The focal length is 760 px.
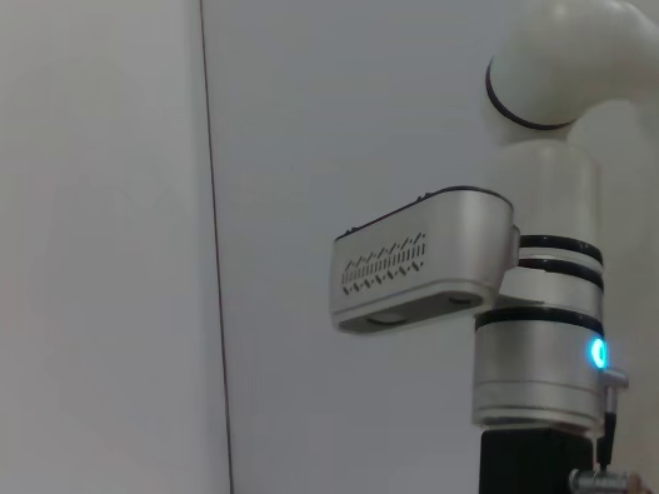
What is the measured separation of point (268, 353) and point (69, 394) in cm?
27.3

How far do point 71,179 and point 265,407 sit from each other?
0.350 metres

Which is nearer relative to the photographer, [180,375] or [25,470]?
[25,470]

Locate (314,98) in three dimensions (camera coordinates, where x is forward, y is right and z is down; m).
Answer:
(0.847, -0.017, -0.166)

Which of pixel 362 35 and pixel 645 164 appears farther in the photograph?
pixel 645 164

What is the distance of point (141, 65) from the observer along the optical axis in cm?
78.1

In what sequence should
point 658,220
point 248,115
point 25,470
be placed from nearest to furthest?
point 25,470, point 248,115, point 658,220

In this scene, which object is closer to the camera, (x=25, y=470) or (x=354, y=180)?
(x=25, y=470)

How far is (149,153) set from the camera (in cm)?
77.9

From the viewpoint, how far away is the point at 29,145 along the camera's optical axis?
24.38 inches

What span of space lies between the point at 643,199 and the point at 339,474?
2.392 ft

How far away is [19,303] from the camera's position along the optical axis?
0.592m

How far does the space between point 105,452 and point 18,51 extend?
35.0 centimetres

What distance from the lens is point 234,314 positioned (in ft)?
2.883

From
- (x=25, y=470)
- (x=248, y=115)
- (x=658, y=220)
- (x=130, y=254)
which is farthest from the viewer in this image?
(x=658, y=220)

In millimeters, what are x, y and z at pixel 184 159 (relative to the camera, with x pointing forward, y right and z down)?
(841, -161, -98)

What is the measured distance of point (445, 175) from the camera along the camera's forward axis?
2.602ft

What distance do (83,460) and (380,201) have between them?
39.0 centimetres

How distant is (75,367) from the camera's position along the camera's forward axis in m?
0.644

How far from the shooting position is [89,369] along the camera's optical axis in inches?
26.03

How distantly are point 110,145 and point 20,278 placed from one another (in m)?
0.176

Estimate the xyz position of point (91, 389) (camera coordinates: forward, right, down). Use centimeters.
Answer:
(66.2, -20.7, 12.5)

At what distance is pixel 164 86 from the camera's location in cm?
81.6
